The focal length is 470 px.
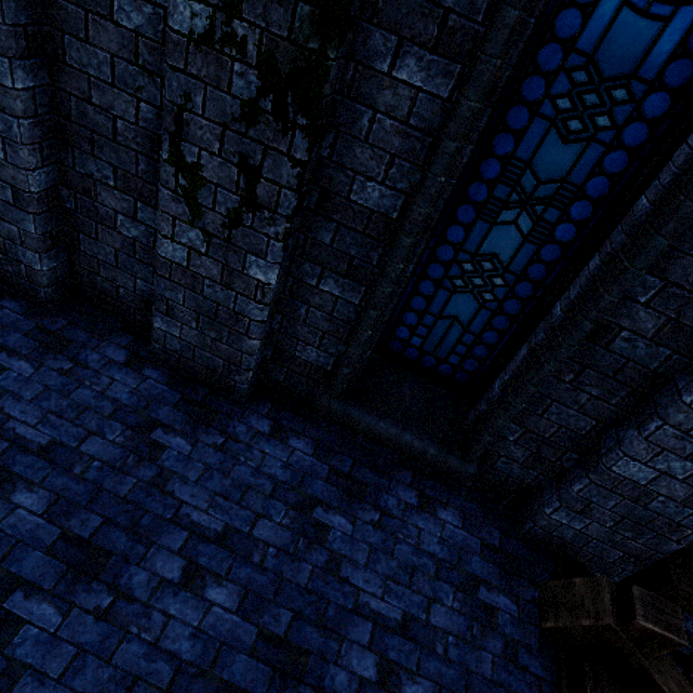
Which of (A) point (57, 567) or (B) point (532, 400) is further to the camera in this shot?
(B) point (532, 400)

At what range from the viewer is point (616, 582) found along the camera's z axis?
4341 mm

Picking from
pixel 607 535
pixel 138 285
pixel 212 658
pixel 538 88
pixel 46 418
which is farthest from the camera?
pixel 138 285

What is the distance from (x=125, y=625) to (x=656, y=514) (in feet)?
13.0

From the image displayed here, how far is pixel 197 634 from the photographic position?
113 inches

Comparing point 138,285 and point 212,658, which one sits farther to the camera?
point 138,285

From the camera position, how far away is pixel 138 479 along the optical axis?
3.52 meters

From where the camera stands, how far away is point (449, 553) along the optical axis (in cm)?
393

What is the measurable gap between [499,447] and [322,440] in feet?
5.24

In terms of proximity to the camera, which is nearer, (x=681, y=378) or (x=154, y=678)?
(x=154, y=678)

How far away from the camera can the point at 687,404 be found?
124 inches

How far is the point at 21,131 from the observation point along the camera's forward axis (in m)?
3.52

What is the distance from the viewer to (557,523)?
13.3 ft

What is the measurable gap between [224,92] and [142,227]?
5.04 ft

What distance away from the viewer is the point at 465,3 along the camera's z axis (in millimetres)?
2635

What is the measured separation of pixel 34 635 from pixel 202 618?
3.16 ft

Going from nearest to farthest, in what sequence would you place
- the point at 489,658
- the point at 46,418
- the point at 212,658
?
the point at 212,658 → the point at 489,658 → the point at 46,418

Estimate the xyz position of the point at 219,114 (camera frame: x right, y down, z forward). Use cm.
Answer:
(-78, -140, 302)

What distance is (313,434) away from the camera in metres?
4.41

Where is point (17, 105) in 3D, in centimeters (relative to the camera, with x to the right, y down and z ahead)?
(-231, -167, 342)

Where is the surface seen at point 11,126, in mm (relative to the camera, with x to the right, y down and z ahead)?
(-2425, -1568, 3504)

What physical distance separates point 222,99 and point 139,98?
865 millimetres

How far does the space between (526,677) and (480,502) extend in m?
1.46
